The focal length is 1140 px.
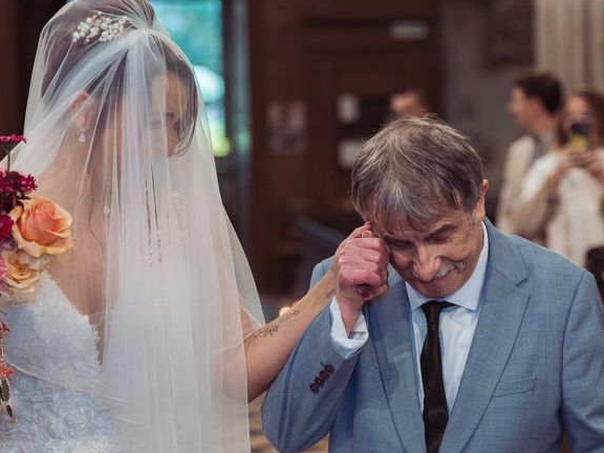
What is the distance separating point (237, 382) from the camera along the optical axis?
2707 millimetres

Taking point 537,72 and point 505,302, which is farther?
point 537,72

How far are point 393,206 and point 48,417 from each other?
0.99 meters

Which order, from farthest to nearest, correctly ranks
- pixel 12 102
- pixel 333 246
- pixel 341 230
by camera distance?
pixel 12 102 → pixel 341 230 → pixel 333 246

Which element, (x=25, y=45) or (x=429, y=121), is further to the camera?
(x=25, y=45)

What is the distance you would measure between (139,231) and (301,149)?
9.10m

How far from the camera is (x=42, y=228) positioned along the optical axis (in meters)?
2.41

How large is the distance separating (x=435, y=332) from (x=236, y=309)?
0.56m

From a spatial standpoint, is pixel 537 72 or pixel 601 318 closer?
pixel 601 318

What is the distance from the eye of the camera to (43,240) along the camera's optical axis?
7.95 ft

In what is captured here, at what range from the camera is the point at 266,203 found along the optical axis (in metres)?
11.6

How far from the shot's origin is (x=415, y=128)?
2336 mm

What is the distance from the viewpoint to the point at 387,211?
90.2 inches

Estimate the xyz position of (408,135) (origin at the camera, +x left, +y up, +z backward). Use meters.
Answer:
(-0.22, 0.18, -2.32)

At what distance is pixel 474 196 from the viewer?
7.60 ft

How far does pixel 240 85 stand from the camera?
11977 millimetres

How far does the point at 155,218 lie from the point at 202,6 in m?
9.83

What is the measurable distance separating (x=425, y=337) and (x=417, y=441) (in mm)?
235

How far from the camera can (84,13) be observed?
8.90 feet

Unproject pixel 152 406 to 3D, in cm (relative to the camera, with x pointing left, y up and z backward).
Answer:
(35, -42, -263)

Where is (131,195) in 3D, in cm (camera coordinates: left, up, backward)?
(40, 7, -268)

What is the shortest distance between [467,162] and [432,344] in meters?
0.41

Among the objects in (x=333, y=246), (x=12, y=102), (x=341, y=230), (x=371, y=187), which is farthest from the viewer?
(x=12, y=102)
